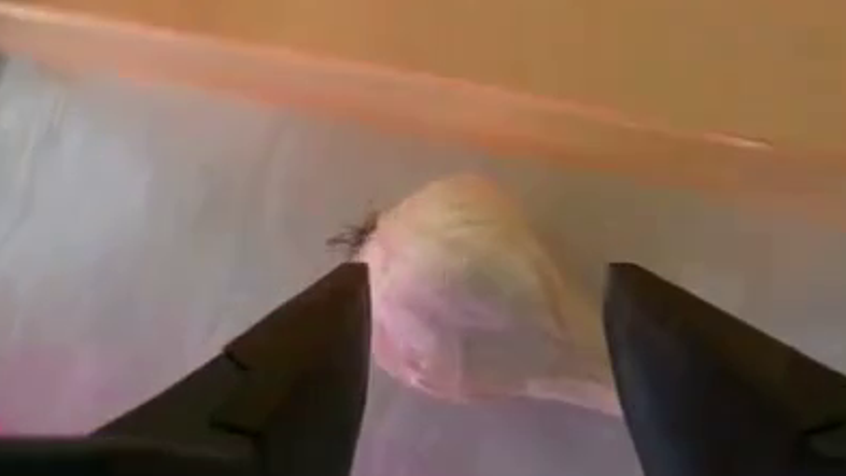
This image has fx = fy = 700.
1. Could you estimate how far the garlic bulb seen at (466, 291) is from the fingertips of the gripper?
2.3 centimetres
